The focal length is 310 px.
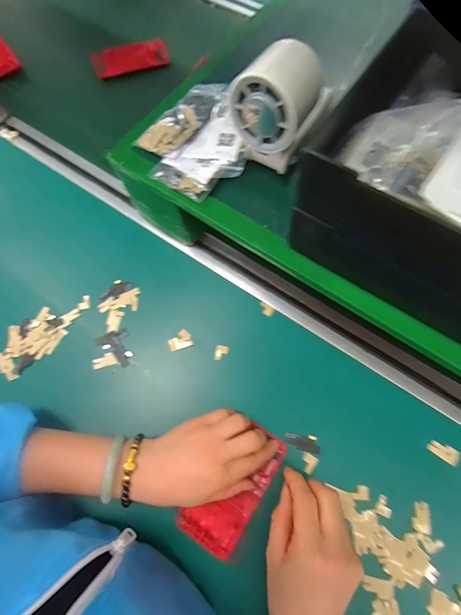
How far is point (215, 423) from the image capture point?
0.301 meters

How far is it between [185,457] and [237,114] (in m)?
0.306

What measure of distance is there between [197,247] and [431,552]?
418mm

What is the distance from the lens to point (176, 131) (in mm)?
333

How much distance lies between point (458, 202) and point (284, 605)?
0.315 metres

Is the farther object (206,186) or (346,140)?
(206,186)

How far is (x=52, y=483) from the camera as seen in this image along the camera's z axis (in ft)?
0.934

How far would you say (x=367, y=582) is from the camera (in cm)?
28.4

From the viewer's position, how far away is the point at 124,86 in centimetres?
55.3

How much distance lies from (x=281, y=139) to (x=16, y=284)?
1.278 m

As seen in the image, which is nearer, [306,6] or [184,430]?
[184,430]

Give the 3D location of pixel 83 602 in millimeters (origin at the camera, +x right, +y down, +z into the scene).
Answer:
(-91, 183, 190)

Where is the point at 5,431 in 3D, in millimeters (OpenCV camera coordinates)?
(-214, 119, 301)

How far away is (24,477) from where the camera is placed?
0.919 feet

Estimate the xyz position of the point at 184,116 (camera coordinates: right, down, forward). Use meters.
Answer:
(-0.047, -0.200, 0.338)

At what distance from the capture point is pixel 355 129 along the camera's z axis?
227mm

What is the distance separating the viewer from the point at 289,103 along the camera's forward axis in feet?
0.788

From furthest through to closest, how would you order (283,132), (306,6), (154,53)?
1. (154,53)
2. (306,6)
3. (283,132)

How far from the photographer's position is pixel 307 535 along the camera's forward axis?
238 millimetres

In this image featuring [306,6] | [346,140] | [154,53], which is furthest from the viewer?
[154,53]

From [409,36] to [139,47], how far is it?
0.478m

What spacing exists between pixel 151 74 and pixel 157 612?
2.306ft

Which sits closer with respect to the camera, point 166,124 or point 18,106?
point 166,124
